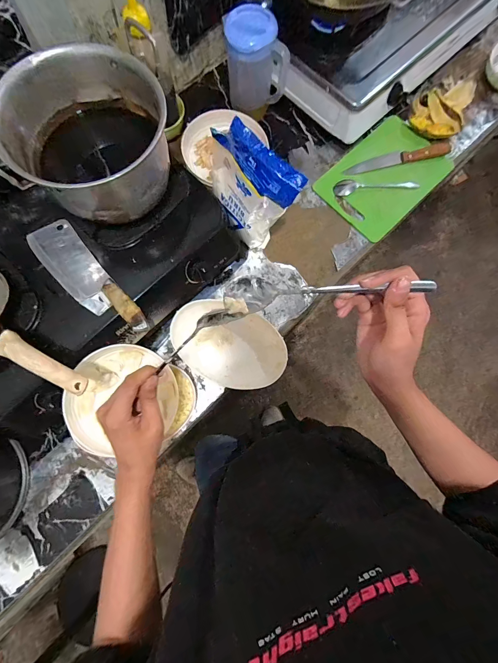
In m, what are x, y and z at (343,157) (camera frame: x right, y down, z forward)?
(0.227, -0.419, 0.726)

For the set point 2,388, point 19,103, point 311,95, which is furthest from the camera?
point 311,95

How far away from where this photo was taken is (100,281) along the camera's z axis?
54.4 centimetres

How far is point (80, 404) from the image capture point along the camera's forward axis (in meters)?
0.535

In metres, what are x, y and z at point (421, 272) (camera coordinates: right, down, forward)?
(0.944, -0.323, 1.650)

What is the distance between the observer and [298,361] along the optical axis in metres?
1.431

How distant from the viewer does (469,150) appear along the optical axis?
76.4 cm

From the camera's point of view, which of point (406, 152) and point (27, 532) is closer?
point (27, 532)

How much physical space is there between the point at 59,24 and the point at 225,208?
393 millimetres

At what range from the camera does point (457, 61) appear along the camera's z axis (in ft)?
2.566

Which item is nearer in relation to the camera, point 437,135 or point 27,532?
point 27,532

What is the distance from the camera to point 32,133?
467 mm

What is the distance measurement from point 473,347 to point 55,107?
72.57 inches

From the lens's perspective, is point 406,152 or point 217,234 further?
point 406,152

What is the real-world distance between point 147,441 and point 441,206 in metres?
2.049

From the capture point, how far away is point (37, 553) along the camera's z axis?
0.556 m

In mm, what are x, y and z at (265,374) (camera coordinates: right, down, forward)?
(32, 85, 592)

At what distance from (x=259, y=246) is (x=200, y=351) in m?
0.268

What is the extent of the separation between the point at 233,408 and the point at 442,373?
40.03 inches

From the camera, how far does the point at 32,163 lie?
473mm

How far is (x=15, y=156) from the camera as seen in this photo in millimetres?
432

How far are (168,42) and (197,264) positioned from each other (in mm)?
508

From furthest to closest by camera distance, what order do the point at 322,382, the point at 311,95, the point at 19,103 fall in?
the point at 322,382 → the point at 311,95 → the point at 19,103
